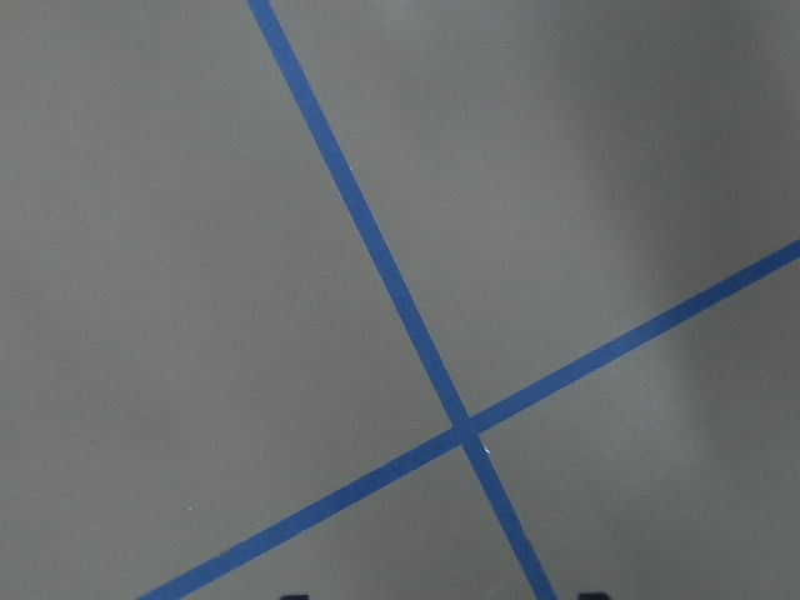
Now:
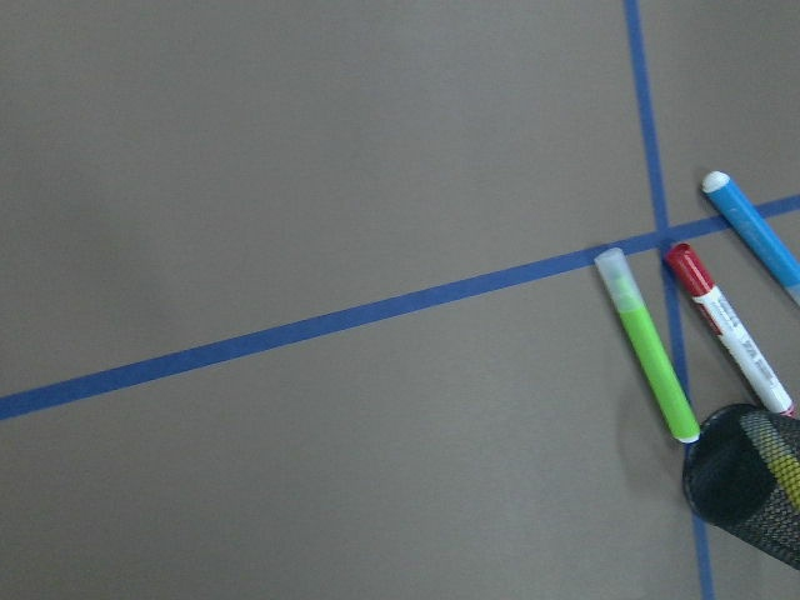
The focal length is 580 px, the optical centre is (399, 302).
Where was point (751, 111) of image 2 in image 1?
out of view
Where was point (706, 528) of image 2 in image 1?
out of view
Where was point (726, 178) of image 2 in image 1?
out of view
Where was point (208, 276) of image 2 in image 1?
[651, 256]
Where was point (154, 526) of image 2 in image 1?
[655, 473]
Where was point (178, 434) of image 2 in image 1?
[657, 391]
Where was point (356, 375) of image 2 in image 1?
[779, 315]
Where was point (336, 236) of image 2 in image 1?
[737, 200]
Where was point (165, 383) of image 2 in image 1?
[639, 350]
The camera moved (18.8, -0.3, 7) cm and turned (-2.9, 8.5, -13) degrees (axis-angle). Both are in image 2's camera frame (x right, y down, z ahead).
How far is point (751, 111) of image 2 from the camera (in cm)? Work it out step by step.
In image 1: out of view, so can't triangulate
Depth ≈ 36.7 cm
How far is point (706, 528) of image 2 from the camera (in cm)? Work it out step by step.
In image 1: out of view, so can't triangulate
Depth ≈ 38.1 cm
